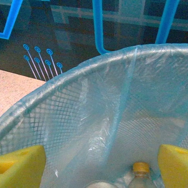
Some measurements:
How far ahead of your fingertips is the blue liner at [102, 109], counting only the way the gripper faces? A rough figure will do. Use a full sentence. Along where the gripper points, the separation between its tips and the blue liner at [102, 109] is 48 millimetres.
